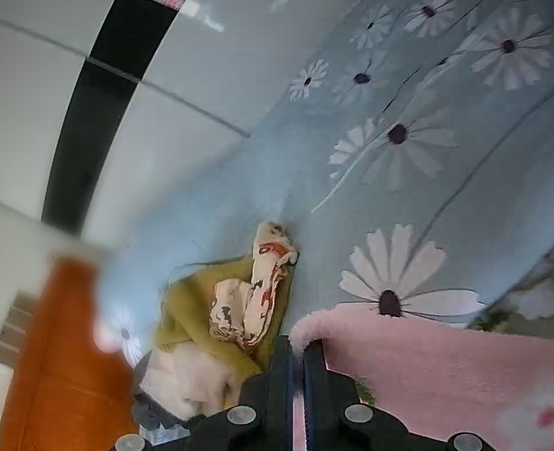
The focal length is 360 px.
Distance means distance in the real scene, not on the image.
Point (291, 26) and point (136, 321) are 124cm apart.
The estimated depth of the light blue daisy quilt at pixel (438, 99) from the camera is 45cm.
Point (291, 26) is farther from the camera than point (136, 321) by 21cm.
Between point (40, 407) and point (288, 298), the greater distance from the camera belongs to point (40, 407).
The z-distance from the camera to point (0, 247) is 149cm.
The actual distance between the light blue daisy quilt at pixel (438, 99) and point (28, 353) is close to 167cm.
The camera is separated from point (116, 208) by 162cm.
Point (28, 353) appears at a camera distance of 118cm.
